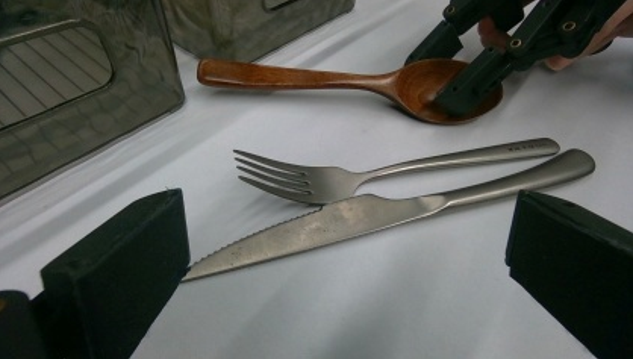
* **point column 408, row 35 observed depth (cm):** 27.5
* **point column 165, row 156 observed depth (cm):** 17.5
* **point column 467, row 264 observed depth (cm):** 14.7
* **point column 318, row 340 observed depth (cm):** 12.4
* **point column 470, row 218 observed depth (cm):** 16.3
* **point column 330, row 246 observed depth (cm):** 14.8
